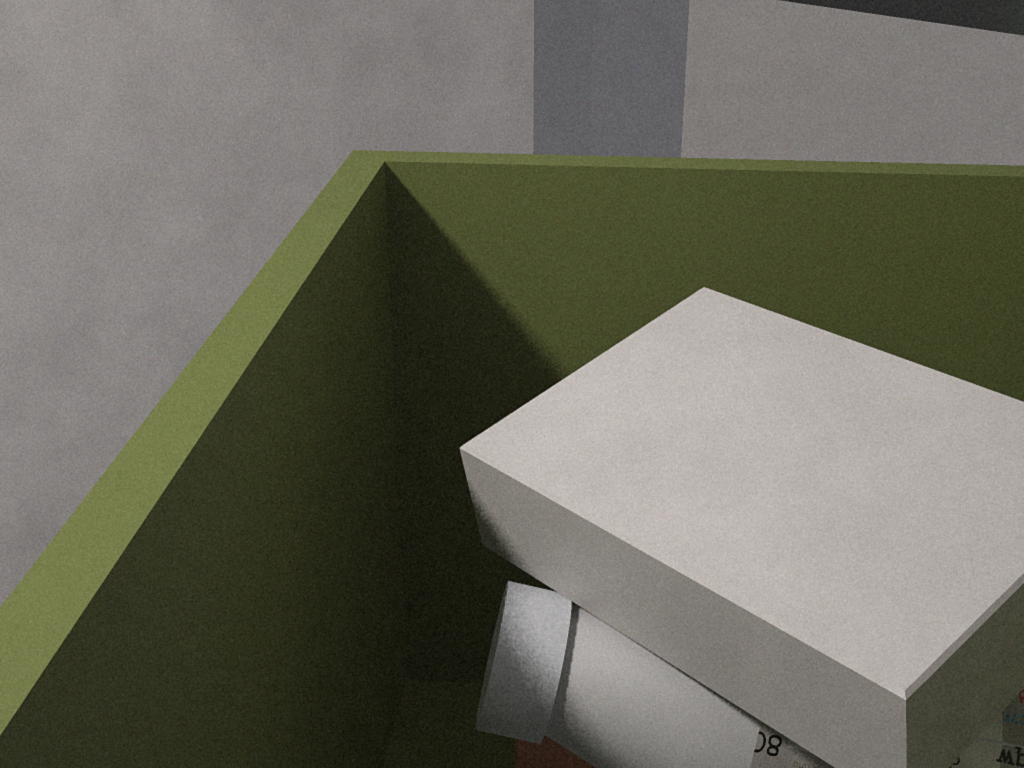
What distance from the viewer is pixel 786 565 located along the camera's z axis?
0.221m

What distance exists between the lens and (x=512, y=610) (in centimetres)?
25.5

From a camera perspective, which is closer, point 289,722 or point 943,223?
point 289,722

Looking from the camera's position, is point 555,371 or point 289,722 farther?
point 555,371

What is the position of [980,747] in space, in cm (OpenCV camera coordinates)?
(8.7, 6.8, 24.5)

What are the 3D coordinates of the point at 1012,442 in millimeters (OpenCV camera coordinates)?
(90, 11, 237)

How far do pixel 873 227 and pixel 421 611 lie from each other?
0.176 m

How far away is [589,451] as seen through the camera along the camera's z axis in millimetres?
256

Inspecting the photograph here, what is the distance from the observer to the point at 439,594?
1.313 ft

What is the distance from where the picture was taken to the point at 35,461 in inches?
27.95

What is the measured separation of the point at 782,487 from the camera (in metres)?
0.238

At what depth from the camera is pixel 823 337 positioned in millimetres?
275

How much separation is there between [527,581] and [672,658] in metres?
0.156

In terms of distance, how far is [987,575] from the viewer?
0.693 feet

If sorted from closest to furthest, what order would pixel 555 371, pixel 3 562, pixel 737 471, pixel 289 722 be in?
pixel 737 471
pixel 289 722
pixel 555 371
pixel 3 562

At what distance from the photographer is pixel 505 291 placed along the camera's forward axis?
1.170 feet

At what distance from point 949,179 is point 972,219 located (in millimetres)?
13

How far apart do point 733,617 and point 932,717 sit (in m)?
0.035

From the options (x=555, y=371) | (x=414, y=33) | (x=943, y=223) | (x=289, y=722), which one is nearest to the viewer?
(x=289, y=722)

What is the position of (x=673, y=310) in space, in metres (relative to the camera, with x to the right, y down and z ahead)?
(0.036, -0.016, 0.294)

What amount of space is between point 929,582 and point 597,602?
0.217 ft

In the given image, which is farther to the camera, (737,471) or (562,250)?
(562,250)

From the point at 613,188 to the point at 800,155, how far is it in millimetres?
3045
